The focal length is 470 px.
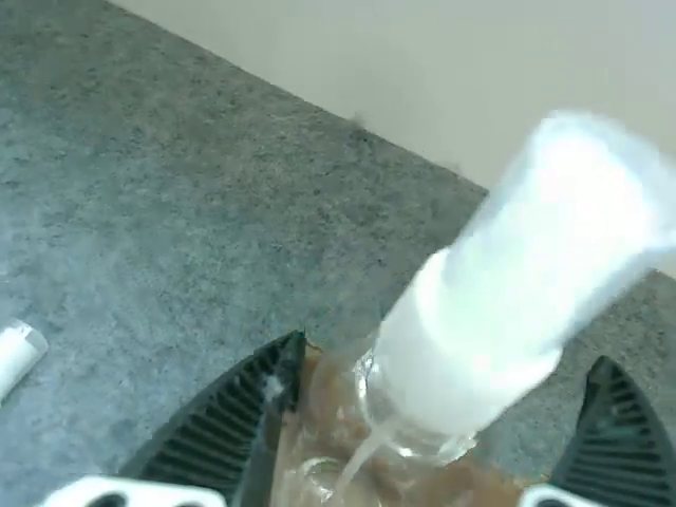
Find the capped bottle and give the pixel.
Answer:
[529,285]

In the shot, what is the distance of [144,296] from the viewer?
19.9cm

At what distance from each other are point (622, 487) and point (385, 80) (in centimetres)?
23.5

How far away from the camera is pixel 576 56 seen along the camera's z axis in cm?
21.0

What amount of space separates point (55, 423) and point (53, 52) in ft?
0.788

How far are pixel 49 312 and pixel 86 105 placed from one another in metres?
0.136

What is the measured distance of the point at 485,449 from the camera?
0.587 feet

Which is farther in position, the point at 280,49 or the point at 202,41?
the point at 202,41

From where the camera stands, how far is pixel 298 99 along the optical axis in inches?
11.84

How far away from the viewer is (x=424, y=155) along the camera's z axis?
282 mm

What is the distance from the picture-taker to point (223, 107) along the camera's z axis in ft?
0.931

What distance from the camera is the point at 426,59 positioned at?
24.7cm

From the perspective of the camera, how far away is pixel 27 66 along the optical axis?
0.283m

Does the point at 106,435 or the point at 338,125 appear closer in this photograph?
the point at 106,435

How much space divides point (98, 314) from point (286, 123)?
0.152m

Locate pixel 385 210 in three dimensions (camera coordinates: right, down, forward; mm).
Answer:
(19, -23, 249)

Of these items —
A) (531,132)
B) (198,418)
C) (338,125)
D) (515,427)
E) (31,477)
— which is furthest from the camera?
(338,125)

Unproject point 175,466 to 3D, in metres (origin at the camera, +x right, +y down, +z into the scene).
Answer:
(-0.027, 0.034, 0.076)
